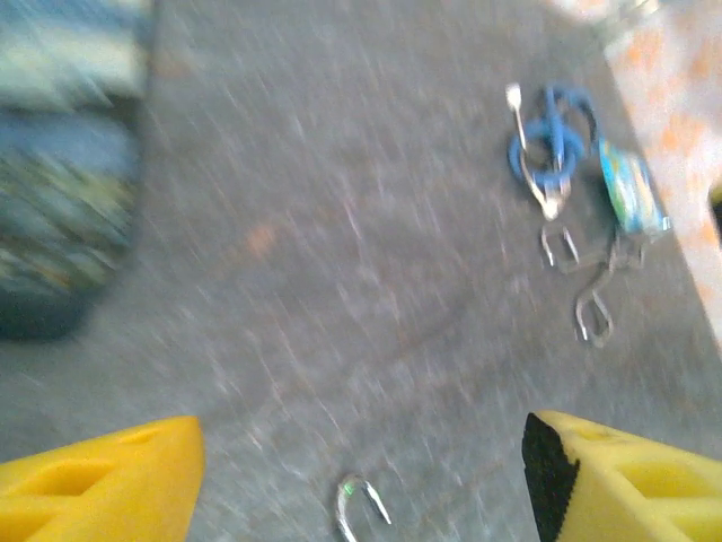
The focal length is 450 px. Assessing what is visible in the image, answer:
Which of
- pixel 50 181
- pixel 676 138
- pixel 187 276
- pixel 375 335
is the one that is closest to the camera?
pixel 50 181

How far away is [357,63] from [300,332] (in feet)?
0.653

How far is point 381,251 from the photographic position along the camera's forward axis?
0.265m

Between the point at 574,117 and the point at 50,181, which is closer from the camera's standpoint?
the point at 50,181

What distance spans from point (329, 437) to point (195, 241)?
11.1 cm

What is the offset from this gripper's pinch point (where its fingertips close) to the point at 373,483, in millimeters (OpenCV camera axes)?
(8, 68, 121)

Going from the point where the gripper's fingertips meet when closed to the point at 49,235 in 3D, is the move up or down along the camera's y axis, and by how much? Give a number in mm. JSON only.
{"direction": "up", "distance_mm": 43}

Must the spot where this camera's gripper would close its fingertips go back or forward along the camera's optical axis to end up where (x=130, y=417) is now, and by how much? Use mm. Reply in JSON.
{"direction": "forward", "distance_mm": 73}

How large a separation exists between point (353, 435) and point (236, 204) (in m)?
0.127

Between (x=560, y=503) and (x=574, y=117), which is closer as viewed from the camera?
(x=560, y=503)

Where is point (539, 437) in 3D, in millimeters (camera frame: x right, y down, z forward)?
(35, 32, 85)

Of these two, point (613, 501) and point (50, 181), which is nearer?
point (613, 501)

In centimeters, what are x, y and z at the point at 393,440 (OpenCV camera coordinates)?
(1.9, 8.7, 22.8)

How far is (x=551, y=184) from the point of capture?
1.231ft

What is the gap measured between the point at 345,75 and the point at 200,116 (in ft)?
0.381

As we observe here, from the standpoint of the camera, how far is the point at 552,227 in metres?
0.385

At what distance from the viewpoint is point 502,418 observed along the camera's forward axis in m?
0.278

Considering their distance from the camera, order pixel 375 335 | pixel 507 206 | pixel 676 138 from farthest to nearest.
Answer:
pixel 676 138
pixel 507 206
pixel 375 335

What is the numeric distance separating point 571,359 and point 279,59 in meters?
0.299

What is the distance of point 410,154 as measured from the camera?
0.309 meters

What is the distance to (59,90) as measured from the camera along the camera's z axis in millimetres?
115

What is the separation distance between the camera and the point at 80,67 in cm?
12.0

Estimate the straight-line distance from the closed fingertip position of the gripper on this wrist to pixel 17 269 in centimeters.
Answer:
8.5

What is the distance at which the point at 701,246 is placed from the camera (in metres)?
0.584

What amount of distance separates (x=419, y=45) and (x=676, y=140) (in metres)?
0.465

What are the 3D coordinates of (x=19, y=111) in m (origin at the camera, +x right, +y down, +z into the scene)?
(-0.083, -0.040, 0.109)

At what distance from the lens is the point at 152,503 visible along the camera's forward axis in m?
0.074
